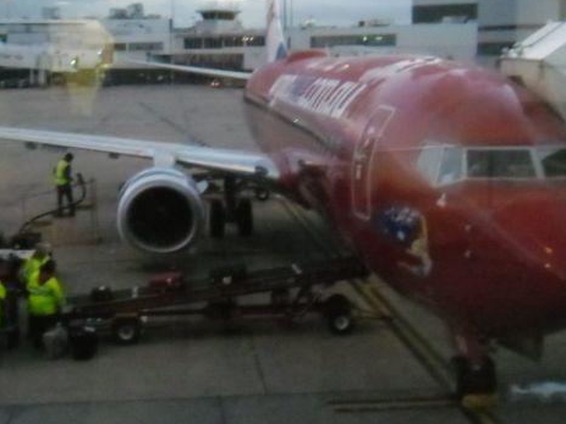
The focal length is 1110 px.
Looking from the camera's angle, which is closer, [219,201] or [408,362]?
[408,362]

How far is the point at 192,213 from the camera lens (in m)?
15.8

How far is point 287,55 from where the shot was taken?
2392cm

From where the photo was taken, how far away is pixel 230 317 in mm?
13044

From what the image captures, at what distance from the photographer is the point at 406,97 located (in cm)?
1044

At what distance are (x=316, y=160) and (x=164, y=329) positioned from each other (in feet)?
9.00

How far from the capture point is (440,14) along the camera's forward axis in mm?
16378

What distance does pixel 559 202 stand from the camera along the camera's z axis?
840 centimetres

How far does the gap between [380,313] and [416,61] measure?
3.12 m

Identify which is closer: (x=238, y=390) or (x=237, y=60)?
(x=238, y=390)

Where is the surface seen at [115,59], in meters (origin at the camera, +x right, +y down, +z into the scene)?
(-5.39, -4.92, 35.74)

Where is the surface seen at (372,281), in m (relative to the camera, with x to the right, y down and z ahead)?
(1.23, 0.96, 15.31)

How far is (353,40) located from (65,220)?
7.43 meters

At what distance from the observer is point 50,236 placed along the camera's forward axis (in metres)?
20.2

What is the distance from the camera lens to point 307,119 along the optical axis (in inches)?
601

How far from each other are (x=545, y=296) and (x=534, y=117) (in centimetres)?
177

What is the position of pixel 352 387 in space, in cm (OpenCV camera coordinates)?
(67, 169, 1065)

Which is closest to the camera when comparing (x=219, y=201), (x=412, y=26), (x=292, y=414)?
(x=292, y=414)

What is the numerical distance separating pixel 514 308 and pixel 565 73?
2.06 meters

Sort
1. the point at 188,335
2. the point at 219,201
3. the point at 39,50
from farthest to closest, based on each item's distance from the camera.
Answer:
1. the point at 39,50
2. the point at 219,201
3. the point at 188,335

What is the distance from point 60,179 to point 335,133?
11.7 metres

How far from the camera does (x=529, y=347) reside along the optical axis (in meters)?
8.91
